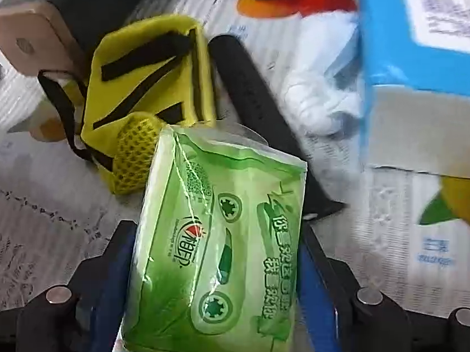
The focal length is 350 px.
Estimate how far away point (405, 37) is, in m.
0.11
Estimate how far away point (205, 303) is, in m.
0.09
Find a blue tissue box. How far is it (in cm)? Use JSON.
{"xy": [460, 87], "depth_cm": 9.2}
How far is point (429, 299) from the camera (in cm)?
10.4
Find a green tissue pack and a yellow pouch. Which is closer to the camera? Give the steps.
Green tissue pack: pixel (214, 262), depth ≈ 9.5 cm
Yellow pouch: pixel (149, 80), depth ≈ 17.5 cm
Depths: 9.5 < 17.5
Answer: green tissue pack
